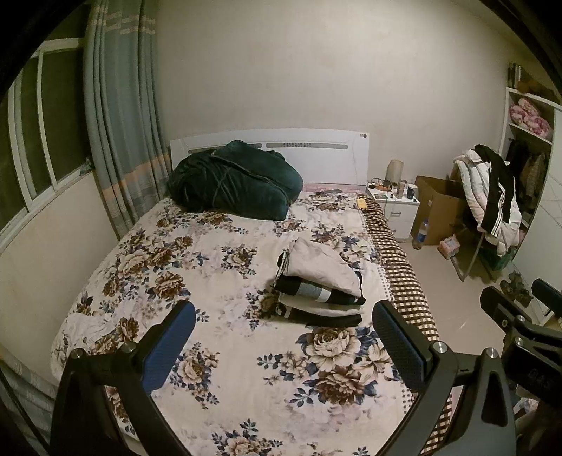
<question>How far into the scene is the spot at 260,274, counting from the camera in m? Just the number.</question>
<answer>0.96</answer>
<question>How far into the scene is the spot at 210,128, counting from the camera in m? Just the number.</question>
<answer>1.66</answer>
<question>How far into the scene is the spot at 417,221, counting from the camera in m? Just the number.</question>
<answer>1.79</answer>
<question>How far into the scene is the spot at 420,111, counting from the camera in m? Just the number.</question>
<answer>1.43</answer>
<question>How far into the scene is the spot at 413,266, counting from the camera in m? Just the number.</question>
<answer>1.61</answer>
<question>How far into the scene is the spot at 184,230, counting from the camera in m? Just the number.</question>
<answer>1.21</answer>
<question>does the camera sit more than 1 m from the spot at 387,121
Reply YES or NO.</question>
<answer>YES</answer>
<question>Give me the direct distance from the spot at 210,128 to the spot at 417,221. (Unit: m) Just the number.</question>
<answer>2.12</answer>
